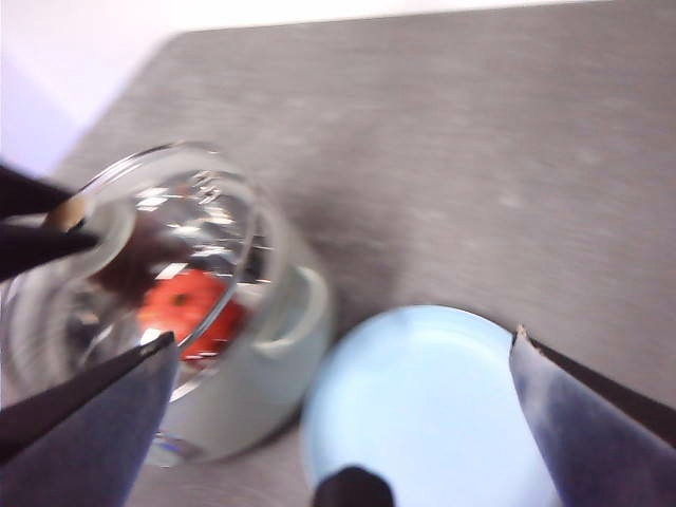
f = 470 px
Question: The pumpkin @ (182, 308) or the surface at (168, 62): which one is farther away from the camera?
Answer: The farther one is the surface at (168, 62).

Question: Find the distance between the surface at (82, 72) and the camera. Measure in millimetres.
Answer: Looks like 918 mm.

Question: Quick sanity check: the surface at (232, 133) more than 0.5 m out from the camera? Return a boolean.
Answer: True

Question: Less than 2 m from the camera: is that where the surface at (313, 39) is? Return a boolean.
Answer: True

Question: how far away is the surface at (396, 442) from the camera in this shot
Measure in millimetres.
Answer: 388 mm, roughly.

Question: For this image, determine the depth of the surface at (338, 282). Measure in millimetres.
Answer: About 498 mm.

